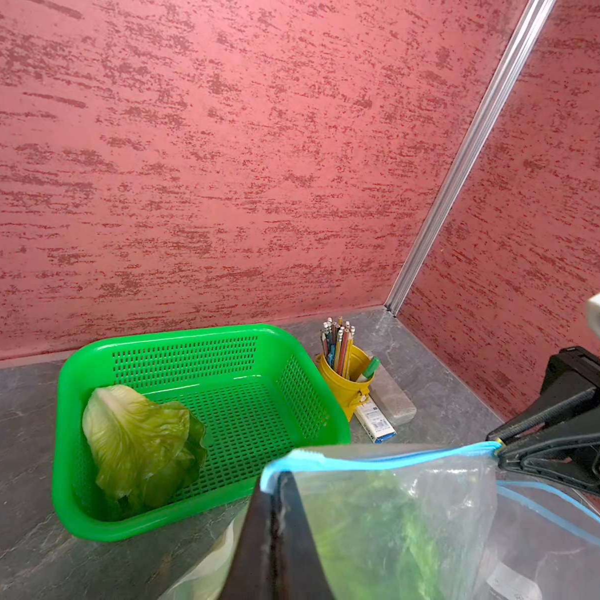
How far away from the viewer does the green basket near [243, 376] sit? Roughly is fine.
It's roughly 64 centimetres from the lens.

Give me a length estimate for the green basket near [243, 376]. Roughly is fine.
Best guess, 37 centimetres.

